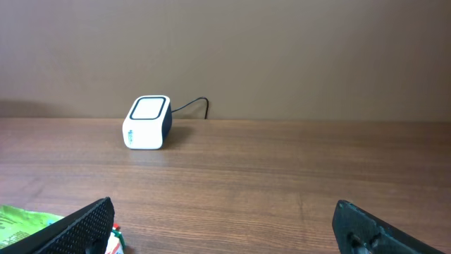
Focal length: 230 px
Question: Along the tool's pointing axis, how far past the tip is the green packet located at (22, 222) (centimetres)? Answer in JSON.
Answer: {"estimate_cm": 15.1}

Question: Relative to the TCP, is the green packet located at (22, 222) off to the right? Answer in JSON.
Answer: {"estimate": false}

